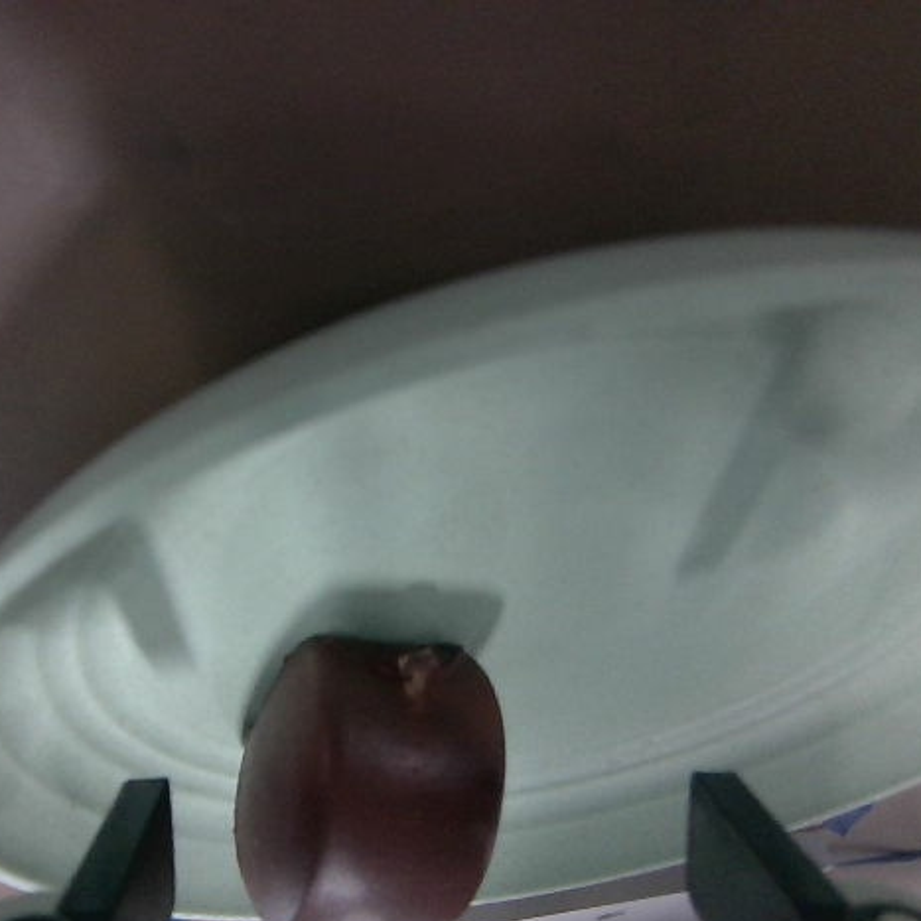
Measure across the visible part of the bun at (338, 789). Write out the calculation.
Physical size ≈ 4.5 cm
Opposite edges: (240, 780), (501, 805)
Size in the image = √((501 − 240)² + (805 − 780)²) = 262 px
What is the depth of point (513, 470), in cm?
12.5
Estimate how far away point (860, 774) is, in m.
0.20
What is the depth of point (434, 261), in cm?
9.8
